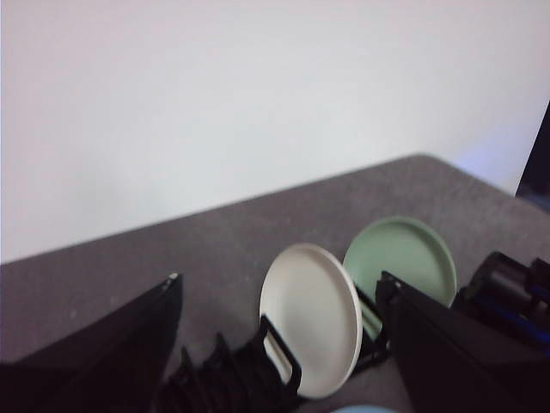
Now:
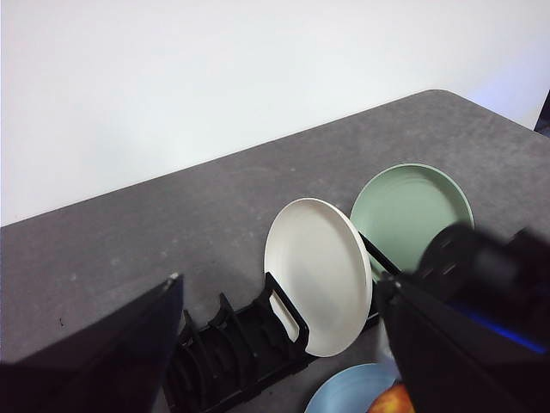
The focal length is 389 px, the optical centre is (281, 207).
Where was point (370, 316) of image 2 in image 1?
[360, 360]
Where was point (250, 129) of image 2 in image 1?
[250, 181]
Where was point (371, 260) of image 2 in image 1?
[363, 307]
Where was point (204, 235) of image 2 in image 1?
[202, 278]
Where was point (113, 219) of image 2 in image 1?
[114, 260]
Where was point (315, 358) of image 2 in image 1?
[306, 401]
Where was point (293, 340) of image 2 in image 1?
[285, 382]
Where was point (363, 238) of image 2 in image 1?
[355, 284]
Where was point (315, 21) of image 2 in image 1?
[314, 89]
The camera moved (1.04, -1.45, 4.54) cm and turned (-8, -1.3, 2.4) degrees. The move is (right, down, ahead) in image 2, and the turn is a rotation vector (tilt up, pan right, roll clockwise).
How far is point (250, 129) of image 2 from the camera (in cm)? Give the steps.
Same point in image 1: (250, 181)
Lens distortion: small
With the camera's turn undone = (250, 181) rotated by (8, 1.3, -2.4) degrees = (256, 127)
Disparity in x = 256 - 250 = 6 px, too small to triangulate
Depth by eye ≈ 92.1 cm
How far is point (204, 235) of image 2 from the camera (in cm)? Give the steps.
Same point in image 1: (202, 278)
Lens distortion: small
With the camera's turn undone = (202, 278) rotated by (8, 1.3, -2.4) degrees = (214, 226)
Disparity in x = 214 - 204 = 10 px
Pixels from centre = 214 - 281 = -67 px
Depth = (focal length * move right - pixels from centre * move ahead) / disparity = (389 * 1.04 - (-67) * 4.54) / 10 = (404.56 - (-304.18)) / 10 = 708.74 / 10 = 70.9 cm
